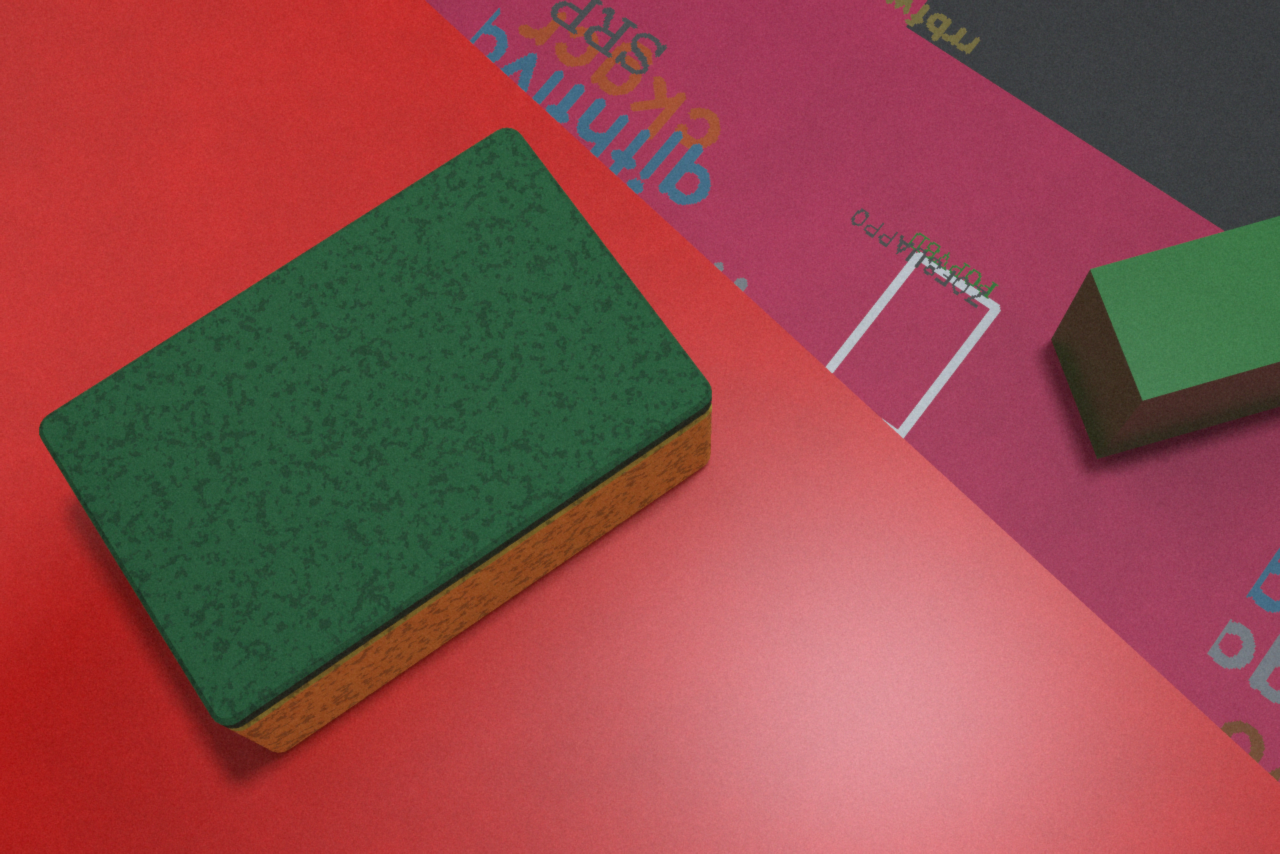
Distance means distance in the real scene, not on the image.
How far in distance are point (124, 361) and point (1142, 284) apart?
8.02 inches

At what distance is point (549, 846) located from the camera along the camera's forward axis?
32.1cm

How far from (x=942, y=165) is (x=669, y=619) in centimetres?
11.3

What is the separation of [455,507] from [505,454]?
13mm

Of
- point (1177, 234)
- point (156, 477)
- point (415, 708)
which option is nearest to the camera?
point (156, 477)

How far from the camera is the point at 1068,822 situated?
0.32 metres

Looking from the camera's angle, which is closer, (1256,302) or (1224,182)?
(1256,302)

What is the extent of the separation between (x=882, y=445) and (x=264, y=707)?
132 mm

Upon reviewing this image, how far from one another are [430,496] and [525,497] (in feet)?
0.06

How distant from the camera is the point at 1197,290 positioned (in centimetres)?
31.2

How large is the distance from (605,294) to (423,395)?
38 mm

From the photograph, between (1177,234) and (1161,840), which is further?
(1177,234)

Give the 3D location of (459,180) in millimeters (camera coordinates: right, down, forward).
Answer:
(-34, -46, 318)

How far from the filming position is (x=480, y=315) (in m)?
0.31

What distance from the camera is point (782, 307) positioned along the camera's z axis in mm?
353

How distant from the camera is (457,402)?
1.001 feet

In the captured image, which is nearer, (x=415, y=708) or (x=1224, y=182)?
(x=415, y=708)

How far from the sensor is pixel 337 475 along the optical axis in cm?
30.2

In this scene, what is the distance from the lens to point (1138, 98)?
1.196 feet

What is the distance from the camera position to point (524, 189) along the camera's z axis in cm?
31.7

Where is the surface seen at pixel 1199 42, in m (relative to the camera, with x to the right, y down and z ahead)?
(0.121, -0.083, 0.368)

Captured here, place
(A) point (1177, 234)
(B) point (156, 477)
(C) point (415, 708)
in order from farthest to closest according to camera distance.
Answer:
(A) point (1177, 234)
(C) point (415, 708)
(B) point (156, 477)

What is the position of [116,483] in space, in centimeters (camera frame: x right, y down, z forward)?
(-9.3, 1.0, 30.2)
